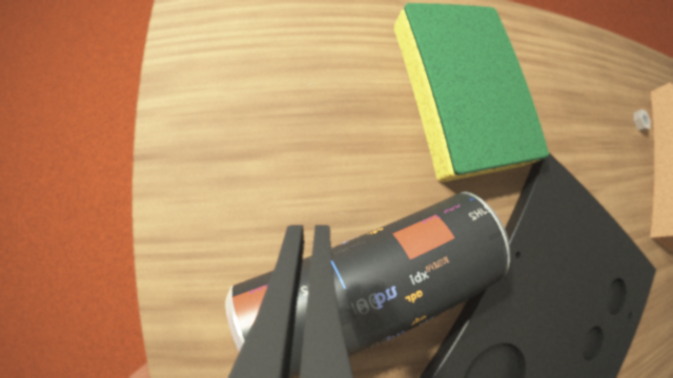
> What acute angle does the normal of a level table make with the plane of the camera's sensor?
About 78 deg
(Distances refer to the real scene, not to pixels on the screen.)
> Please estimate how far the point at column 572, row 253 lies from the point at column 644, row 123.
About 183 mm
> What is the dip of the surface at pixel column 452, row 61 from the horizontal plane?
About 0 deg
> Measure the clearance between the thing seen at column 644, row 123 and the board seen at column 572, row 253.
About 121 mm
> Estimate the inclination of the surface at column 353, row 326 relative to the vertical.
About 77 deg
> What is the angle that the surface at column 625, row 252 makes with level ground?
About 0 deg
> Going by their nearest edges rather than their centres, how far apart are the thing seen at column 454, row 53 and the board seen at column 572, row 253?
About 6 mm
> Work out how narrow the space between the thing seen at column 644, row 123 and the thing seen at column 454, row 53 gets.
About 175 mm
